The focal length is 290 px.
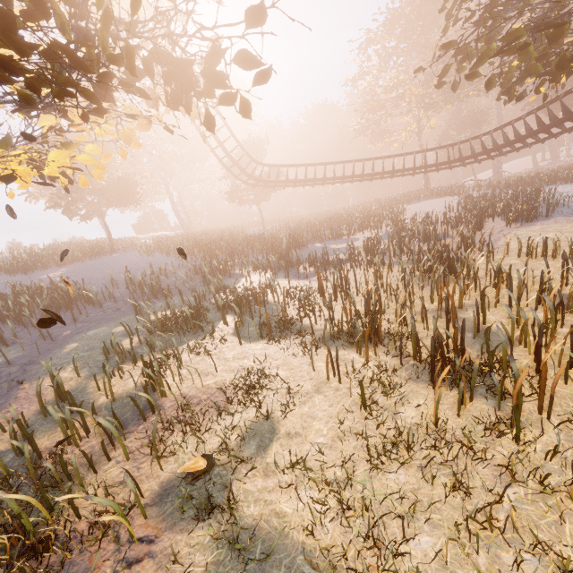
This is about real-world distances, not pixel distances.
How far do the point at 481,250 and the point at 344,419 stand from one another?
11.3m

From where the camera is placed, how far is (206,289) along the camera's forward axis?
13898 millimetres

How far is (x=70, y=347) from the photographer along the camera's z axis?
401 inches

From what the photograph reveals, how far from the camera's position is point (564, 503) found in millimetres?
3580

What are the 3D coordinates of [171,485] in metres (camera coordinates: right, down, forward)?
(-1.90, 3.29, 4.74)

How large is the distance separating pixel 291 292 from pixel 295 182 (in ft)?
55.9

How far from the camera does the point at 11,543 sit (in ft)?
13.8

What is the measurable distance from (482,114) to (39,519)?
205ft

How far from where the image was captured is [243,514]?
4.12 metres

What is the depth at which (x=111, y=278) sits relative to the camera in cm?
1709

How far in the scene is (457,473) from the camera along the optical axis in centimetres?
412

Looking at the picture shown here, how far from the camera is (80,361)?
923 cm

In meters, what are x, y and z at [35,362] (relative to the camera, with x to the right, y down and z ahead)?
(-8.35, 2.51, 9.52)

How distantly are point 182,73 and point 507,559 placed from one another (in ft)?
25.5

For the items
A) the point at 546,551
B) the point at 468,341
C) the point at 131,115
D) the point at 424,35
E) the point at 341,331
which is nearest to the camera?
the point at 546,551

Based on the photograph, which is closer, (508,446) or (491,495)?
(491,495)

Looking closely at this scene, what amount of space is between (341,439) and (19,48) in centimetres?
678

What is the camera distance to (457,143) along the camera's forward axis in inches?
942

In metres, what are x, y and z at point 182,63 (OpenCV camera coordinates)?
(-1.65, -3.54, 4.54)

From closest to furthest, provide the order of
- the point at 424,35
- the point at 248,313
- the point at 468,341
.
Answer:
the point at 468,341 < the point at 248,313 < the point at 424,35

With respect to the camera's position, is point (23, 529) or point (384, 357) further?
point (384, 357)

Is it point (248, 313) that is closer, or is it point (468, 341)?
point (468, 341)

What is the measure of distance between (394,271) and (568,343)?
23.1ft
